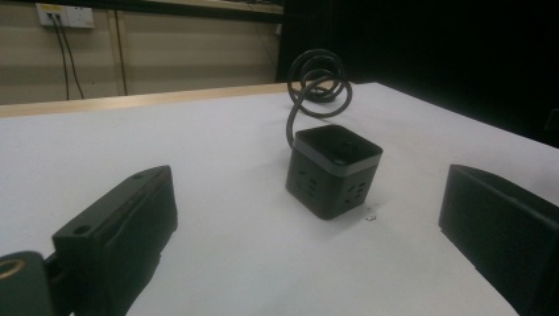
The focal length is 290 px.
Q: From this photo, how wide is the black cube-shaped power socket? I need it in meters. Leave out the unit.
A: 0.074
